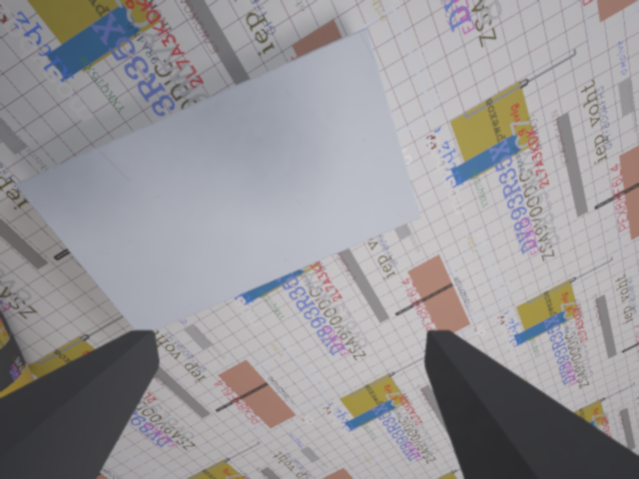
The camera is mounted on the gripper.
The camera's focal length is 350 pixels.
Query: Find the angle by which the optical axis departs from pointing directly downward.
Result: ~25 degrees
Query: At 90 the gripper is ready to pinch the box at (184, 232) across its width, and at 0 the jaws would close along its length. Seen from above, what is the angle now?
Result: ~21 degrees
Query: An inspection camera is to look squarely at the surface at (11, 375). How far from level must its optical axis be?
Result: ~8 degrees
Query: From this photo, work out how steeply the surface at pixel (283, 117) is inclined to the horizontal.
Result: ~0 degrees
